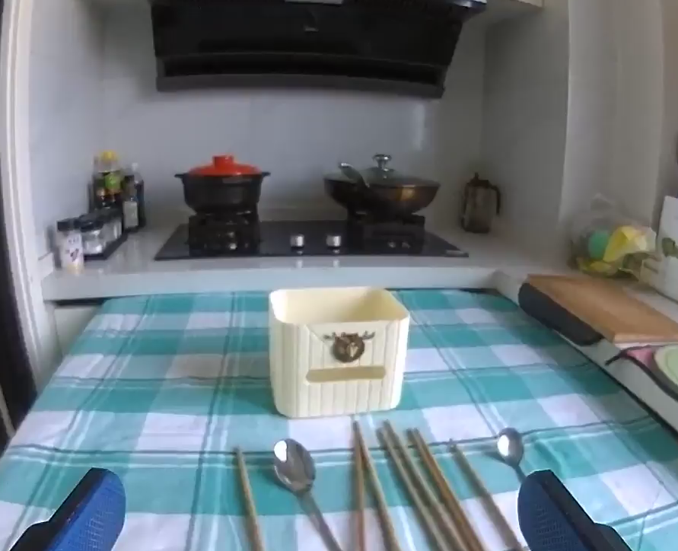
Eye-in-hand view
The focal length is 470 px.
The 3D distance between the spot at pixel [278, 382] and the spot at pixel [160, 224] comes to 1029 mm.
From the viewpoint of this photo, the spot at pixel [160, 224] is 1407 mm away.
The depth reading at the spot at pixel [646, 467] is 454 mm.
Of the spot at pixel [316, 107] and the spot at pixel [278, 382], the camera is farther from the spot at pixel [316, 107].
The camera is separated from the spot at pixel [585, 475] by 450 mm.
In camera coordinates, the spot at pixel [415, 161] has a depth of 1558 mm.
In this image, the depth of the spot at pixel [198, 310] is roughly 881 mm.
